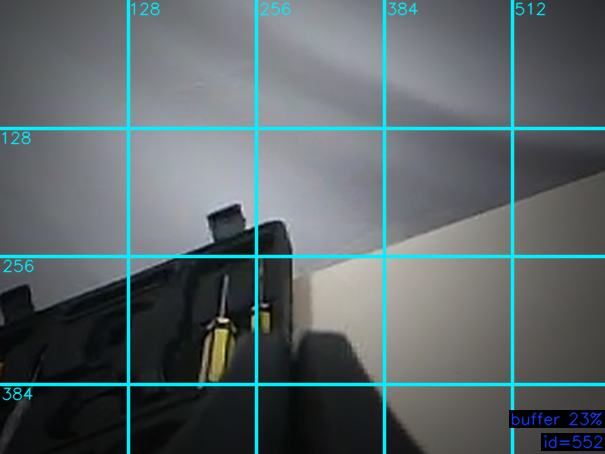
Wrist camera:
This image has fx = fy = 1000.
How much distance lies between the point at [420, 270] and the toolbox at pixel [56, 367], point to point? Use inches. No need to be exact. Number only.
11
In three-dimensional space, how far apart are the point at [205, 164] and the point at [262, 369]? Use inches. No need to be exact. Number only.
35
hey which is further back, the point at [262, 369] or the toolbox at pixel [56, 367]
toolbox at pixel [56, 367]
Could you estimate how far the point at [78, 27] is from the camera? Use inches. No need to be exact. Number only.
37
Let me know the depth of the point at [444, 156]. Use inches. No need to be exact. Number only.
38
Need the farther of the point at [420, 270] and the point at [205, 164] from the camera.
point at [205, 164]
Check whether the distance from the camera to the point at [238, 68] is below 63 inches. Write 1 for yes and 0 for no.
1
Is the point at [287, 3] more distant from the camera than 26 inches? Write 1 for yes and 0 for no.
1
